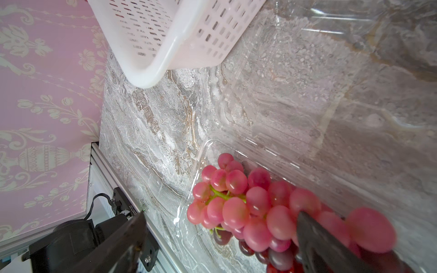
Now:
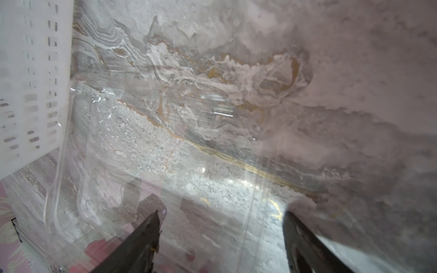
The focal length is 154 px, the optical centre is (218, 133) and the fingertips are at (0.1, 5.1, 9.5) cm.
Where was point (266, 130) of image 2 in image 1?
out of view
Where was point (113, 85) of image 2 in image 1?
[310, 14]
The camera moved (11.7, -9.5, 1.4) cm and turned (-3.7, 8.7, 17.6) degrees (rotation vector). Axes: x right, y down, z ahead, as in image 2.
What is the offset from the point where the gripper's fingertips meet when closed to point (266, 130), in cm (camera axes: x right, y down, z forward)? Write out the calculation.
In image 1: out of view, so can't triangulate
Depth by eye ≈ 8.9 cm
Right of the camera = (x - centre x) × depth / focal length = (266 - 218) × 8.9 / 154 = 2.8 cm
Down from the camera = (y - centre y) × depth / focal length = (130 - 133) × 8.9 / 154 = -0.2 cm
From the fingertips = (right, down, depth) - fingertips = (2.8, -0.2, 8.9) - (0.1, 5.1, 9.5) = (2.7, -5.3, -0.6) cm
Between the fingers? no
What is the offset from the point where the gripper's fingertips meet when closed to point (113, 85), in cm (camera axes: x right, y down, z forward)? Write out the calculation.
In image 1: (310, 14)
Lens distortion: small
With the camera's turn undone = (310, 14) rotated by (3.7, -8.7, -17.6) degrees = (245, -14)
Disparity in x = 245 - 113 = 132 px
Pixels from centre = 245 - 218 = 27 px
Depth = (focal length × move right - pixels from centre × move ahead) / disparity = (154 × 11.7 - 27 × 1.4) / 132 = (1801.8 - 37.8) / 132 = 1764 / 132 = 13.4 cm
Right of the camera ≈ -9.3 cm
Down from the camera ≈ -3.9 cm
From the fingertips = (right, down, depth) - fingertips = (-9.3, -3.9, 13.4) - (0.1, 5.1, 9.5) = (-9.4, -9.0, 3.9) cm
Between the fingers? no
